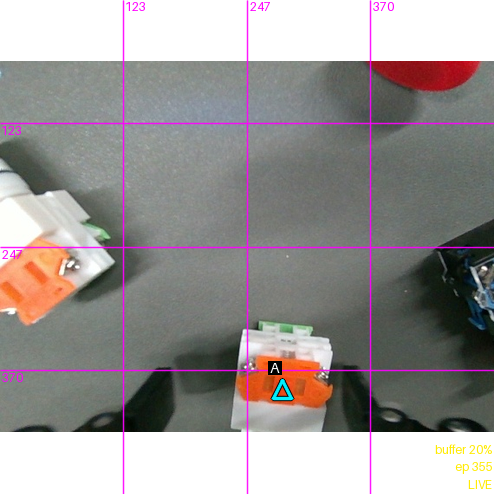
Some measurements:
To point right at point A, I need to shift 0.4 inches to the right and 0.7 inches up.
